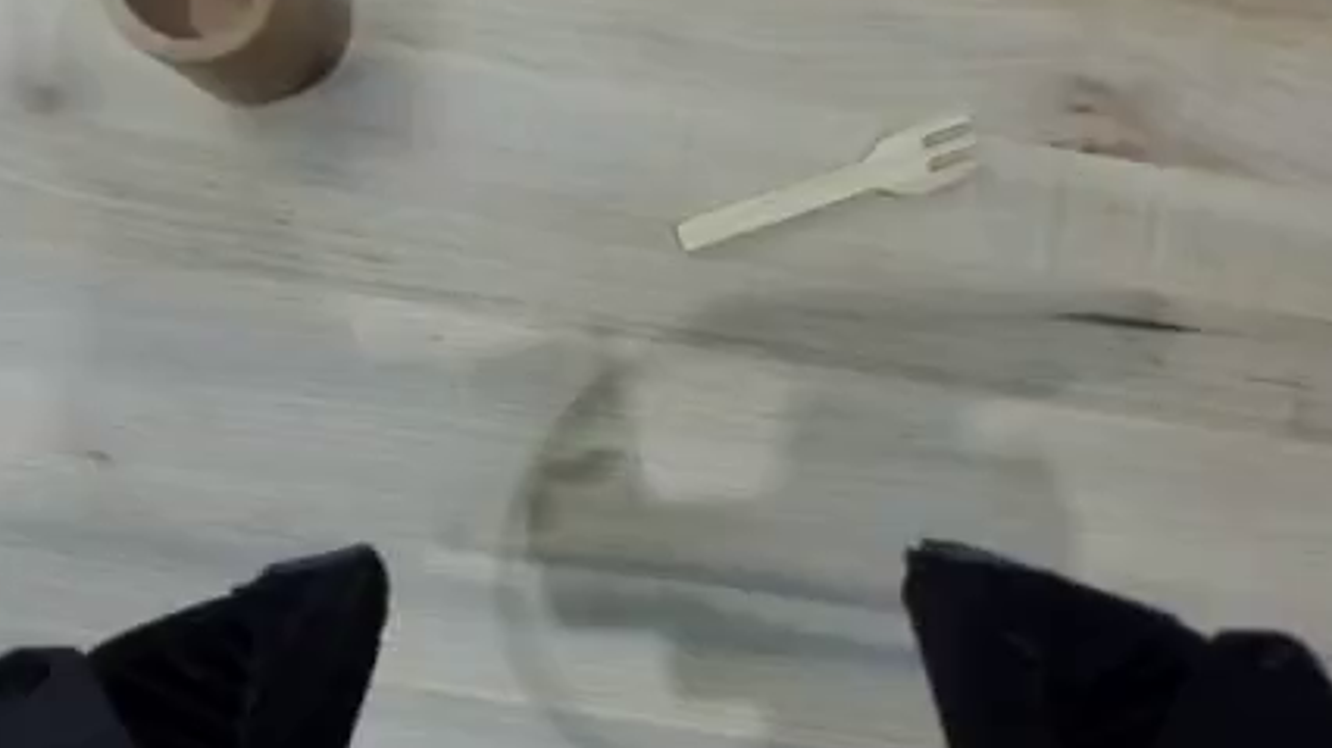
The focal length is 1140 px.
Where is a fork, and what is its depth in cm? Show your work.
Pixel: (830, 183)
Edges: (677, 240), (977, 140)
Span in the image = √((977 - 677)² + (240 - 140)²) = 316 px
Actual span ≈ 11.4 cm
Depth = focal length · actual span / span in the image = 1140 · 11.4 / 316 = 41.1 cm
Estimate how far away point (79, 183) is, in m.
0.42
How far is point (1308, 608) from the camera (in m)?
0.43
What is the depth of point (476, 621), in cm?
43.7
